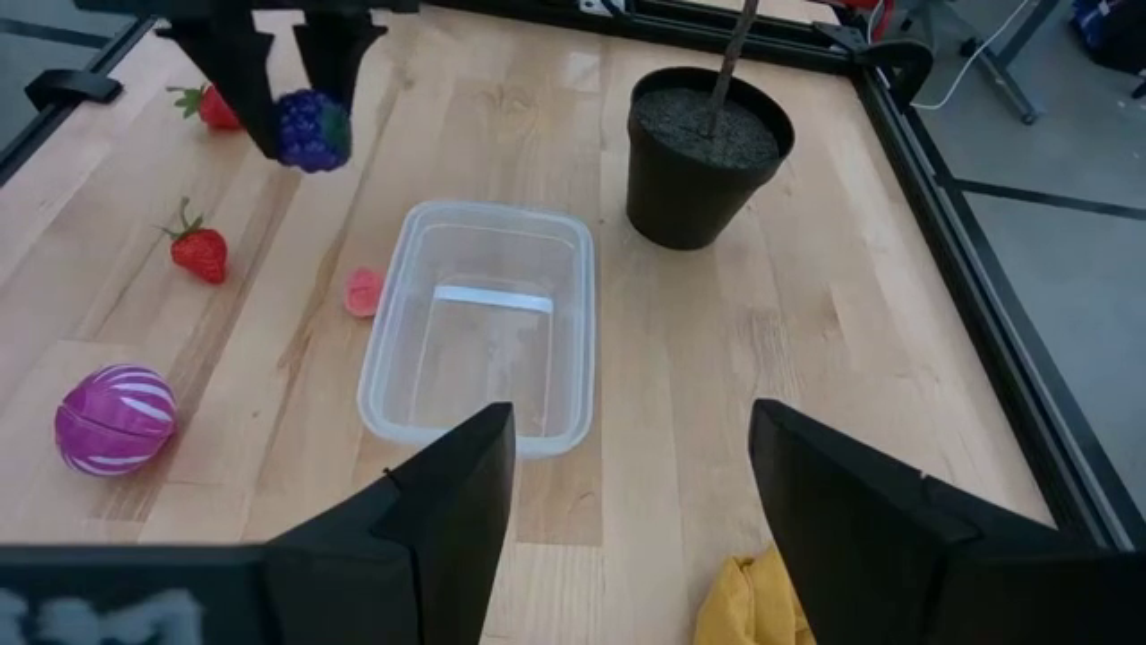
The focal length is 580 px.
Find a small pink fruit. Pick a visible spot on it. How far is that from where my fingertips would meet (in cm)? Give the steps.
Where the fingertips would meet: at (630, 423), depth ≈ 10.9 cm
Small pink fruit: at (364, 283), depth ≈ 37.6 cm
Ahead = object depth - fingertip depth = 37.6 - 10.9 = 26.7 cm
Right of the fingertips ≈ -14.7 cm
Down from the fingertips ≈ -4.5 cm
Total distance = √(ahead² + right² + down²) = √(26.7² + (-14.7)² + (-4.5)²) = 30.8 cm
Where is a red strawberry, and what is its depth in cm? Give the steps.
Pixel: (201, 244)
Opposite edges: (175, 264), (213, 230)
Span in pixels = √((213 - 175)² + (264 - 230)²) = 51 px
Physical span ≈ 3.0 cm
Depth = focal length · physical span / span in pixels = 580 · 3.0 / 51 = 34.1 cm
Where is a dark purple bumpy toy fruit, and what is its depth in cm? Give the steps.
Pixel: (312, 117)
Opposite edges: (311, 91), (317, 171)
Span in pixels = √((317 - 311)² + (171 - 91)²) = 80 px
Physical span ≈ 4.6 cm
Depth = focal length · physical span / span in pixels = 580 · 4.6 / 80 = 33.4 cm
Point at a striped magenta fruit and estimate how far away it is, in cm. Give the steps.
Pixel: (117, 411)
Opposite edges: (81, 382), (148, 459)
Span in pixels = √((148 - 81)² + (459 - 382)²) = 102 px
Physical span ≈ 4.8 cm
Depth = focal length · physical span / span in pixels = 580 · 4.8 / 102 = 27.3 cm
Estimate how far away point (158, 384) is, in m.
0.295
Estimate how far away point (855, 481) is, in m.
0.072
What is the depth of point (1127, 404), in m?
1.696
